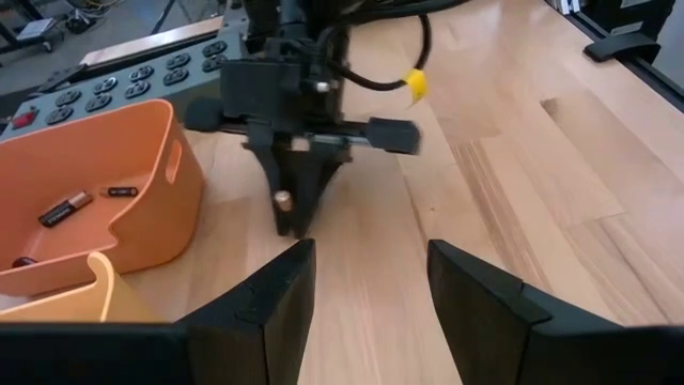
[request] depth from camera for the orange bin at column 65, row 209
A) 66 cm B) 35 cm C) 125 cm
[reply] B
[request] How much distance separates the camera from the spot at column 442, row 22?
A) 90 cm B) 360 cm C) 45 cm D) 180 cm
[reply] C
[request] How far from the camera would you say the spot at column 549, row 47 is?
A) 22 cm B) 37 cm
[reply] B
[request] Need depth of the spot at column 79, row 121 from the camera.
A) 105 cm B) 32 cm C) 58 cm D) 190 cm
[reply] B
